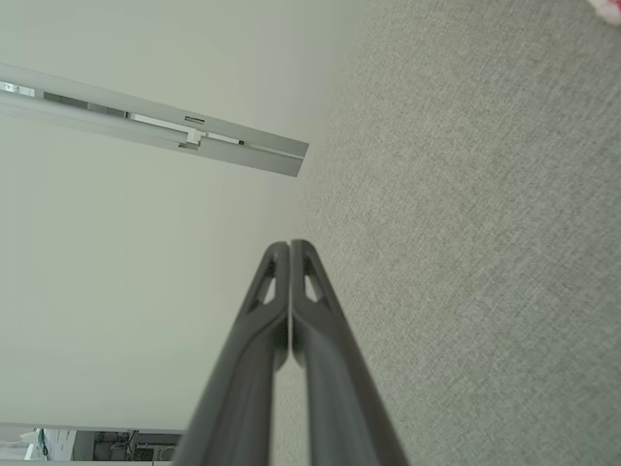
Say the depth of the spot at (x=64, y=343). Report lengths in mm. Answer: Roughly 963 millimeters.
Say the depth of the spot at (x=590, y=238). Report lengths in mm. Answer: Roughly 143 millimeters.
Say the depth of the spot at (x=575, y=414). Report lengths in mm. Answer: Roughly 140 millimeters.
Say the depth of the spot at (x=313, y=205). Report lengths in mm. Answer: Roughly 372 millimeters.
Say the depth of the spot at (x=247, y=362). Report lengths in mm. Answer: Roughly 69 millimeters.
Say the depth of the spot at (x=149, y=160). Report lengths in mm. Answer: Roughly 728 millimeters.
